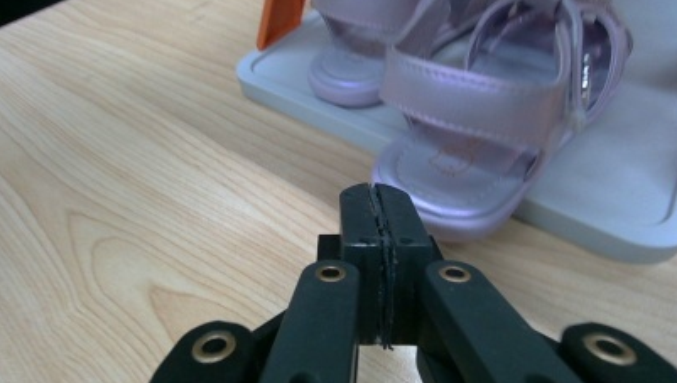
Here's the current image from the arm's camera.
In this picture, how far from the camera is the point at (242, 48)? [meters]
0.268 meters
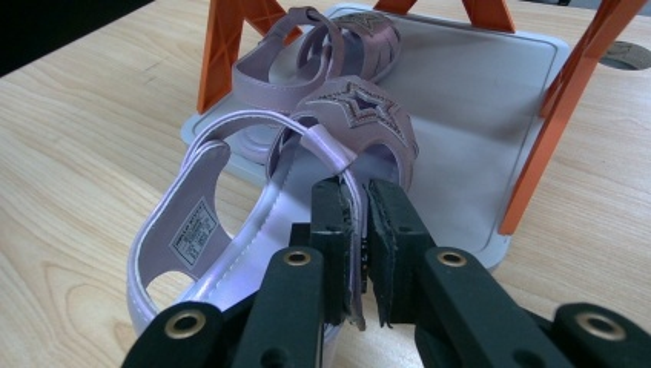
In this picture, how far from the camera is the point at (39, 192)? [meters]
0.247 meters
